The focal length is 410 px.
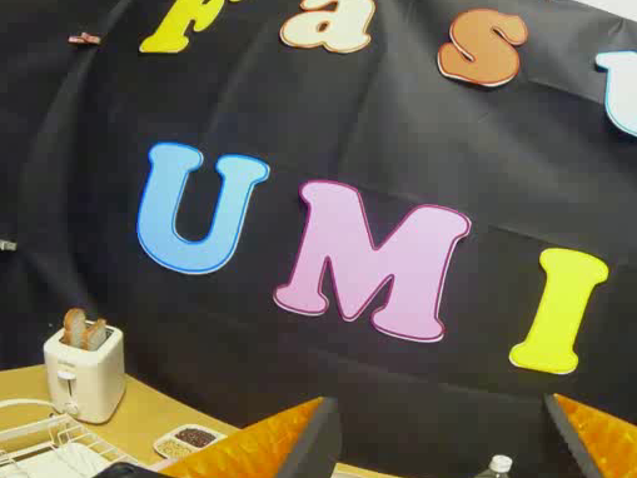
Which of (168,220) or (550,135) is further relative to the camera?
(168,220)

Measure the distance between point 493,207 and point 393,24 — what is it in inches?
21.35

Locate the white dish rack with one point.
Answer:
[41, 456]

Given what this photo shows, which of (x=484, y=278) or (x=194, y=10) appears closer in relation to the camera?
(x=484, y=278)

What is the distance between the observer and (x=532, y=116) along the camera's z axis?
74.0cm

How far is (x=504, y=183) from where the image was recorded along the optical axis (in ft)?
2.44

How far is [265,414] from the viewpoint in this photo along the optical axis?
0.82 m

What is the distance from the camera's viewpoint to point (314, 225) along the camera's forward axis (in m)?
0.82

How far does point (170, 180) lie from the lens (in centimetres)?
91.6

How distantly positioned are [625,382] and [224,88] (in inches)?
46.98

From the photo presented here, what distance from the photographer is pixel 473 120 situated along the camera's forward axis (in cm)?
77.0

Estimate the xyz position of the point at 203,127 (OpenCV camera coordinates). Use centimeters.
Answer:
(-28.5, -29.0, 91.1)

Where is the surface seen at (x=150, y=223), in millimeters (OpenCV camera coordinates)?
(-405, -40, 922)

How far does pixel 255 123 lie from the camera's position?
0.88 m

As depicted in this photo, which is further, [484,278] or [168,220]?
[168,220]

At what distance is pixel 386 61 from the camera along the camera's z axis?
818 mm

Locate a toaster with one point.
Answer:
[83, 372]

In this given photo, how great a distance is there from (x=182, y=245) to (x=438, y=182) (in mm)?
578

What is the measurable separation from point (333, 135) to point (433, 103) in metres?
0.22
